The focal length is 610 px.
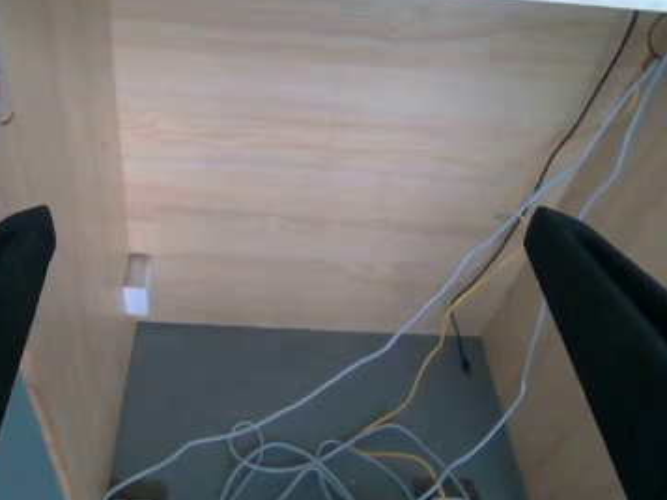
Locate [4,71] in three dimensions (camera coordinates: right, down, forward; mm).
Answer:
(-241, -131, 429)

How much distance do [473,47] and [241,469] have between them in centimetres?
82.8

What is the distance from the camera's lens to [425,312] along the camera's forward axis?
1.375 metres

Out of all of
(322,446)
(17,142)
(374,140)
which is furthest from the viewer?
(322,446)

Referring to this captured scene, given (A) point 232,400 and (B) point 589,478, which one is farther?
(A) point 232,400

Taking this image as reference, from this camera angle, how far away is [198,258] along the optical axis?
1204 mm

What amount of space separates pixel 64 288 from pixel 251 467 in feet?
2.102

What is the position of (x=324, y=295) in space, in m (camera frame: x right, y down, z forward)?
(-0.024, 0.096, 1.319)

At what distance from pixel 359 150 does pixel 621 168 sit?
0.400 meters

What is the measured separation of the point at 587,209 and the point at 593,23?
0.307 meters

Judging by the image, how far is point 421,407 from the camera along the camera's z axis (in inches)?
51.74

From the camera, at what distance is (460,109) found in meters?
1.017

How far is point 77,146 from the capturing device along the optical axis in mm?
683

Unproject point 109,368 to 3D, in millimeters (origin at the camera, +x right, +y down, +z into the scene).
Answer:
(-377, 200, 1010)

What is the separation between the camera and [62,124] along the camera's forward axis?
60.9cm

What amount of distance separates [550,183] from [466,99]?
0.783ft

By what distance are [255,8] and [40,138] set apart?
427mm

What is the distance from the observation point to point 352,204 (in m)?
1.140

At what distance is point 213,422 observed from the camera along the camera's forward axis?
3.958ft

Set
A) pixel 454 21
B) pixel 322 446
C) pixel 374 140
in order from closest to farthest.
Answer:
pixel 454 21 < pixel 374 140 < pixel 322 446

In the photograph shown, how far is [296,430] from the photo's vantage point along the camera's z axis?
48.49 inches

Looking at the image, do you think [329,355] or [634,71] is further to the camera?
[329,355]

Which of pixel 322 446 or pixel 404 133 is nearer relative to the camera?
pixel 404 133
